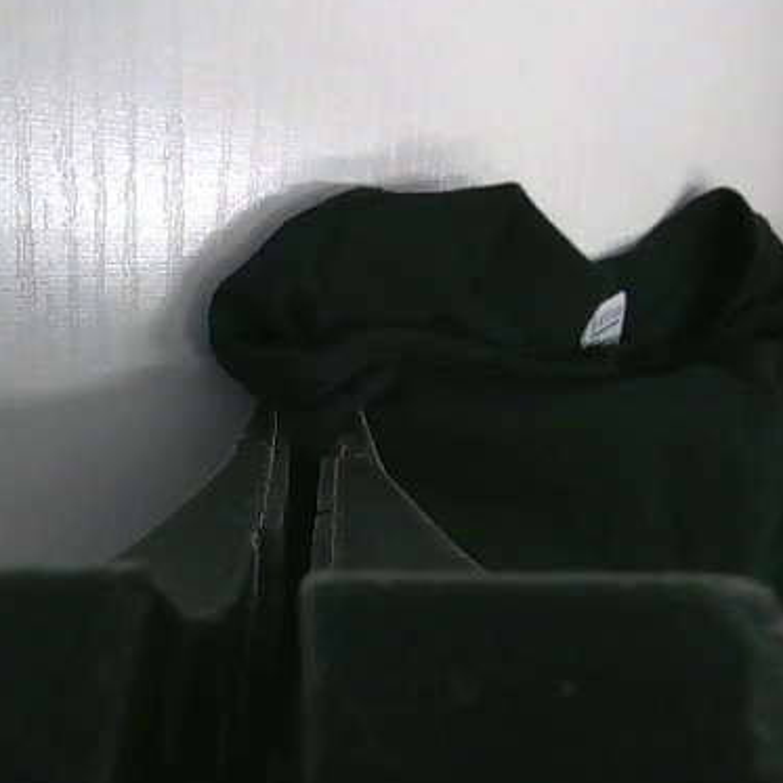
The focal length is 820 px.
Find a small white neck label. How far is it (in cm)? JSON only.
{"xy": [605, 318], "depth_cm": 20.0}
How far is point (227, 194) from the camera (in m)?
0.133
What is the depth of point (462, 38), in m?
0.162
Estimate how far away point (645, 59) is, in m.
0.207
